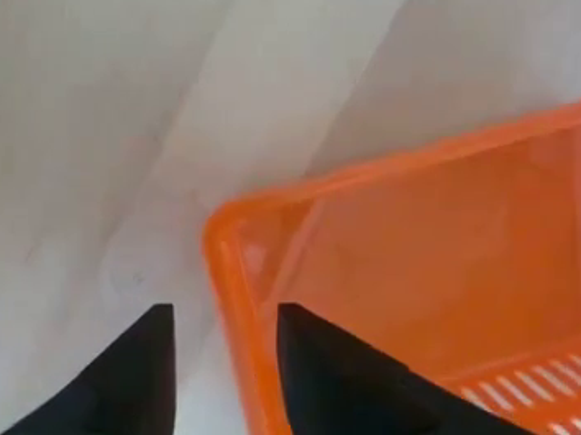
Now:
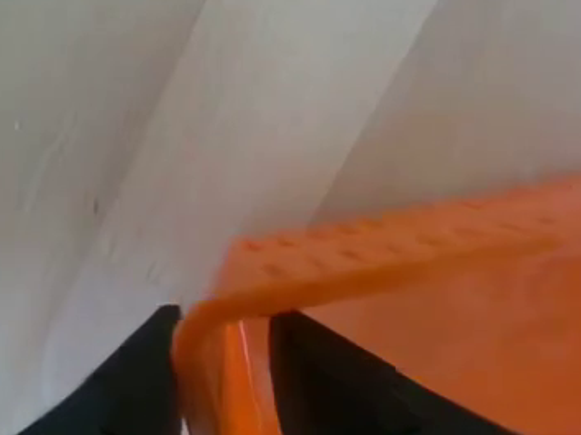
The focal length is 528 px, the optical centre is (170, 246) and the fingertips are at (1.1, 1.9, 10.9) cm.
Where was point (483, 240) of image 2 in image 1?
[438, 157]
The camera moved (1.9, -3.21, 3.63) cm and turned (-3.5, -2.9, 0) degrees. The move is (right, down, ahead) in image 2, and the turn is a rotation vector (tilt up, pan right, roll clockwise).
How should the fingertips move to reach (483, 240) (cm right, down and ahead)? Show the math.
Same point in image 1: (438, 157)
Lens distortion: small
Corrected for the turn = (438, 157) rotated by (3.5, 2.9, 0) degrees = (476, 120)
Disparity in y = 120 − 240 = -120 px
Pixels from centre = 120 − 246 = -126 px
Depth = (focal length × move down − pixels from centre × move ahead) / disparity = (528 × (-3.21) − (-126) × 3.63) / (-120) = (-1694.88 − (-457.38)) / (-120) = -1237.5 / (-120) = 10.3 cm
Right of the camera = (x − centre x) × depth / focal length = (483 − 170) × 10.3 / 528 = 6.1 cm
Down from the camera = (y − centre y) × depth / focal length = (240 − 246) × 10.3 / 528 = -0.1 cm
Offset = (right, down, depth) − fingertips = (6.1, -0.1, 10.3) − (1.1, 1.9, 10.9) = (5.0, -2.0, -0.6) cm
Is that point where the fingertips would close? no
